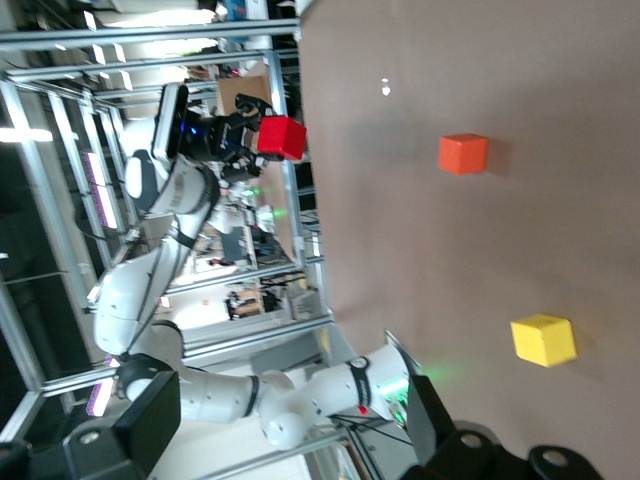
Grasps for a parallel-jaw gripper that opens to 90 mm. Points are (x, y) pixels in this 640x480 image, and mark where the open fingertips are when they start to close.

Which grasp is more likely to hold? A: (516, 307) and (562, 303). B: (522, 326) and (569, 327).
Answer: B

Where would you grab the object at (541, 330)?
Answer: [[519, 315], [570, 328]]

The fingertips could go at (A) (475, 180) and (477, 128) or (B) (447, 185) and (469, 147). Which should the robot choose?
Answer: A

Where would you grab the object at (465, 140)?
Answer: [[460, 126], [474, 178]]

